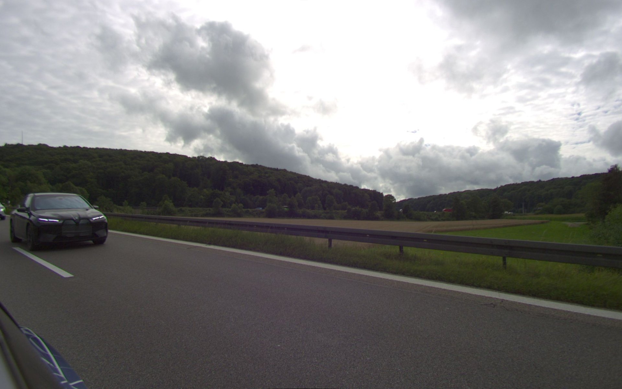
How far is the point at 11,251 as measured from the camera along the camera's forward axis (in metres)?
9.38

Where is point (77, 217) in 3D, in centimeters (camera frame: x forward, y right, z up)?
(1220, -865, -87)

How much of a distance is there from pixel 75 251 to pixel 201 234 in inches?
142

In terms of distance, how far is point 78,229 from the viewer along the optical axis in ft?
39.3

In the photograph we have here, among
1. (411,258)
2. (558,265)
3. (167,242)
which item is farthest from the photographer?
(411,258)

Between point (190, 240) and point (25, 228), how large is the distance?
217 inches

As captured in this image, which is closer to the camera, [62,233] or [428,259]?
[62,233]

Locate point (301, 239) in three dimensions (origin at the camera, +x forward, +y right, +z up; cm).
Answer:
(879, -13, -122)

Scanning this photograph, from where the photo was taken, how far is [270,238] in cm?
924

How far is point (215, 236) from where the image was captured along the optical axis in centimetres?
1043

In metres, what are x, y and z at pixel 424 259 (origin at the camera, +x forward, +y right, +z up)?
(36.17, 13.30, -7.21)

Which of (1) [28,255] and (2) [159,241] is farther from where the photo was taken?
(2) [159,241]

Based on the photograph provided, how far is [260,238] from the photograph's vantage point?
9438mm

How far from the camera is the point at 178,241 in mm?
11279

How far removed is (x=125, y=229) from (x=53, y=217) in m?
3.64

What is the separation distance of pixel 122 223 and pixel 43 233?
503cm

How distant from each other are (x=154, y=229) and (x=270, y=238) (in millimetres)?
6904

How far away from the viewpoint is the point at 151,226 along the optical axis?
45.5ft

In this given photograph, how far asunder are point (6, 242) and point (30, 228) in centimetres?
153

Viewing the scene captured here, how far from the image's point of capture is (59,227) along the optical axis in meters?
11.5

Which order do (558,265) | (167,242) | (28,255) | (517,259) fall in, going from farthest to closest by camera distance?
(167,242), (28,255), (517,259), (558,265)

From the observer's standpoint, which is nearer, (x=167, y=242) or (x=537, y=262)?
(x=537, y=262)

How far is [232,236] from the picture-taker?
32.7ft
